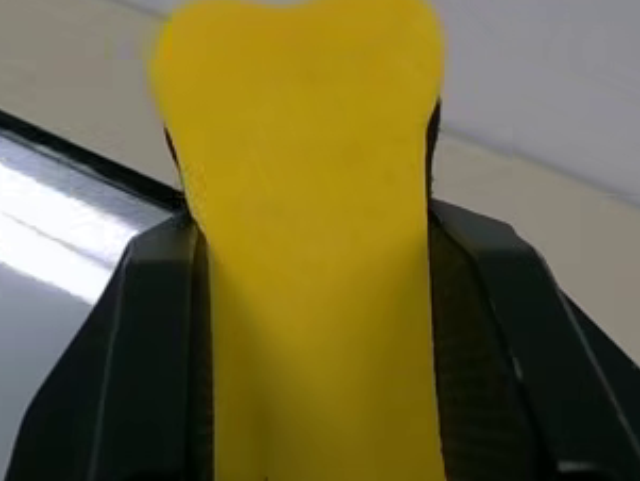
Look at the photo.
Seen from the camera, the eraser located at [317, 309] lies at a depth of 9.3 cm.
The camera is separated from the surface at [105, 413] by 6.5 cm.
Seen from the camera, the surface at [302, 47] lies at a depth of 9.8 cm.
